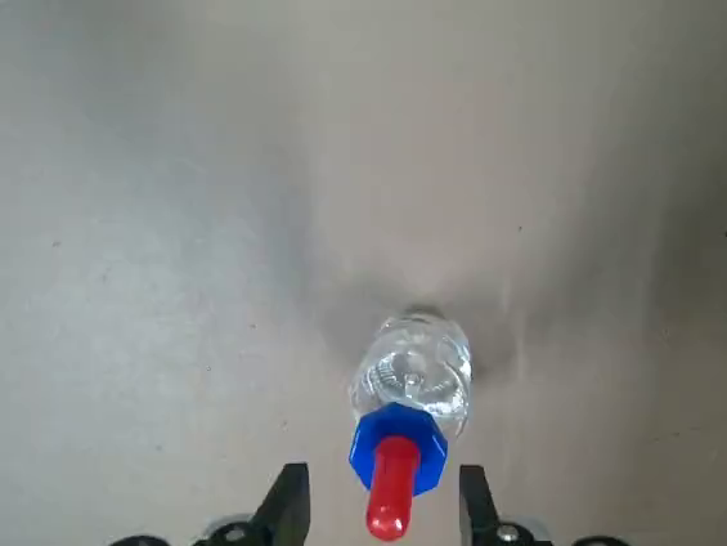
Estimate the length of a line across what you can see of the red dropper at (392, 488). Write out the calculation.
True size ~ 1.3 cm
Opposite edges: (371, 485), (413, 492)
Size in pixels = sqrt((413 - 371)**2 + (492 - 485)**2) = 43 px
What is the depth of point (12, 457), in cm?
33.0
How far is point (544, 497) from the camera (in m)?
0.294
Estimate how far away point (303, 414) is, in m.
0.297
